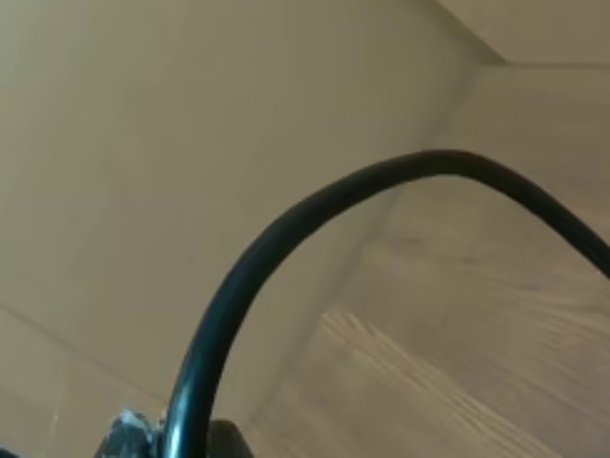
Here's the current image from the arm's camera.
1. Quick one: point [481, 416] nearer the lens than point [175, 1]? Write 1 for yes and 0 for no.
1
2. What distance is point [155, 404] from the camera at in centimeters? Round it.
Approx. 103cm.
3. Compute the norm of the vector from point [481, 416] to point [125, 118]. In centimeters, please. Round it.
Approx. 51cm.
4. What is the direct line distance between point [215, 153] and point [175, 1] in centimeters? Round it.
Approx. 19cm.
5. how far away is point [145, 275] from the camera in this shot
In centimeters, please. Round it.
Approx. 100cm.
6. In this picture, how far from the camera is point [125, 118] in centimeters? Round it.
Approx. 96cm.
